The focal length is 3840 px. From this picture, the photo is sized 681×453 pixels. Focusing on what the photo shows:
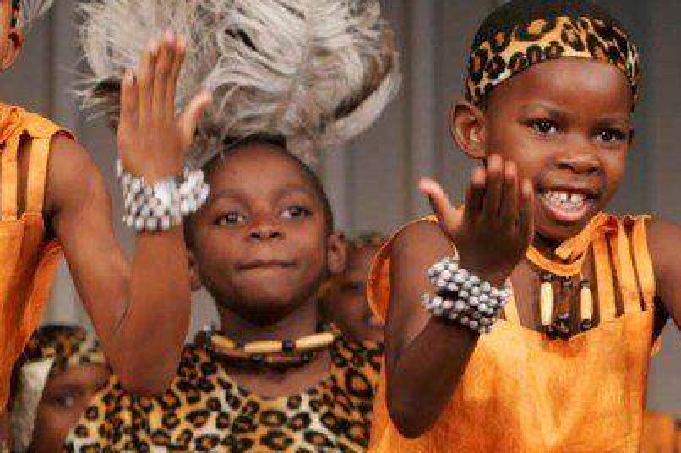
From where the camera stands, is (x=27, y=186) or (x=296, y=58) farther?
(x=296, y=58)

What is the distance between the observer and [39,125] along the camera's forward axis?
19.2 ft

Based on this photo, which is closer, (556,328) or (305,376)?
(556,328)

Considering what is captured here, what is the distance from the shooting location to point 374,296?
244 inches

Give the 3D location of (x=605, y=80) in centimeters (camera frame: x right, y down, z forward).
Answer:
(41, -22, 590)

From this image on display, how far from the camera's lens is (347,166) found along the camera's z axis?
39.3 feet

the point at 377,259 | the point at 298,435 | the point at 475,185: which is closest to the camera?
the point at 475,185

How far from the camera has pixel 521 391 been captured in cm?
580

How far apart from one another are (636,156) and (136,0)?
4896mm

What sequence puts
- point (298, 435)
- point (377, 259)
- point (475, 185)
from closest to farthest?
point (475, 185), point (377, 259), point (298, 435)

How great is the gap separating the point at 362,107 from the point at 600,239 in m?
2.07

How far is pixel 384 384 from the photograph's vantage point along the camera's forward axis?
19.3 ft

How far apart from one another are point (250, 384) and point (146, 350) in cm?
255

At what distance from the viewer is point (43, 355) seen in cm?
875

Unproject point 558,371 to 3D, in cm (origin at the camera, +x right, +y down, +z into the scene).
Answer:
(33, 22, 582)

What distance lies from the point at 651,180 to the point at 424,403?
693cm

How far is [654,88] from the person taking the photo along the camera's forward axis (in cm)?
1234

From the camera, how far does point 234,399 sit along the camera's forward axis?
26.0 feet

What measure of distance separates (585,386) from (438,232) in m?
0.34

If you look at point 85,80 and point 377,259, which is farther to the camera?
point 85,80

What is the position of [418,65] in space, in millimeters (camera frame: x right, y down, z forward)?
(241, -500, 11892)

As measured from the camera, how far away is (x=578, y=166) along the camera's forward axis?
230 inches

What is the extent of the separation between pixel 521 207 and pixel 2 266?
942 millimetres
